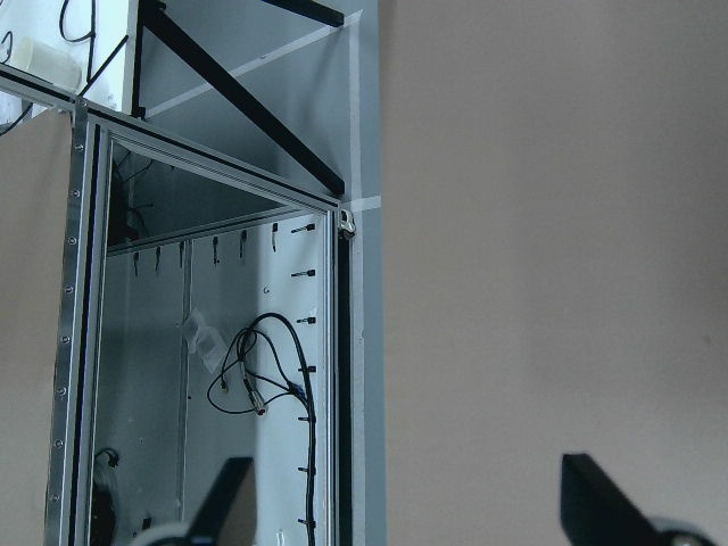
the spot at column 584, row 228 z distance from camera	37.2cm
lens-to-spot at column 524, row 251 distance	39.3cm
the spot at column 256, row 237 depth estimate	135.1cm
the spot at column 303, row 519 depth	114.9cm
